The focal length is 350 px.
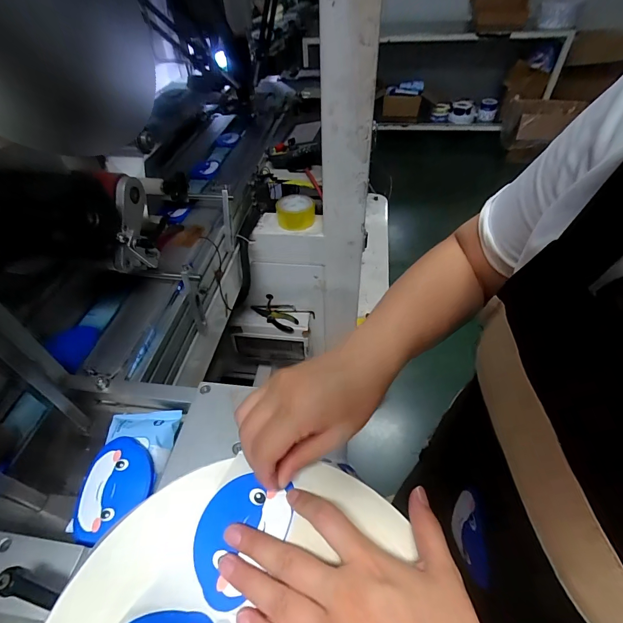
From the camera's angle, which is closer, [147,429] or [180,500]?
[180,500]

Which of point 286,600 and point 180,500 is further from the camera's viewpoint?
point 180,500

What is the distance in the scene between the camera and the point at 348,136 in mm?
686

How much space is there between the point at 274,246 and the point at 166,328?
1.354ft

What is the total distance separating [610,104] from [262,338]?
3.070ft

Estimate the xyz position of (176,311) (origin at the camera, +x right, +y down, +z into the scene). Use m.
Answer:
(-0.227, -0.001, 0.591)

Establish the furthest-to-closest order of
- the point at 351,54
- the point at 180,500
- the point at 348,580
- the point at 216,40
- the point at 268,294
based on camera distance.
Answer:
the point at 216,40, the point at 268,294, the point at 351,54, the point at 180,500, the point at 348,580

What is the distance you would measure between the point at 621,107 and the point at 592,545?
0.237 meters

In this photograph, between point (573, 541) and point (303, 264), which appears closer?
point (573, 541)

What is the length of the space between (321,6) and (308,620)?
71.7 centimetres

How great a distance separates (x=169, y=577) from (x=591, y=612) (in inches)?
9.49

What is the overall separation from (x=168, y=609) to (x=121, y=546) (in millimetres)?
56

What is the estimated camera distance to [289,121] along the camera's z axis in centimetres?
119.6

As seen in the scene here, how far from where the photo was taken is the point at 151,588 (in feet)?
0.775

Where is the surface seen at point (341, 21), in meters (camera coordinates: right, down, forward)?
(0.051, -0.487, 0.577)

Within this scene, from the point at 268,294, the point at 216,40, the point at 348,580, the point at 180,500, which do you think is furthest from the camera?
the point at 216,40

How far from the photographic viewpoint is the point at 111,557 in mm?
249

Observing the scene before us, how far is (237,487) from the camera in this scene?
0.278 m

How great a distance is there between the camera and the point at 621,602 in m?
0.156

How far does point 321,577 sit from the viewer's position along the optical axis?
219mm

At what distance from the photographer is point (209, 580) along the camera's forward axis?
241mm

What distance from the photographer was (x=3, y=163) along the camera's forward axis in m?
0.374

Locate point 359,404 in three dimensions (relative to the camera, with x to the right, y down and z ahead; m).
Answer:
(0.034, 0.066, 0.253)
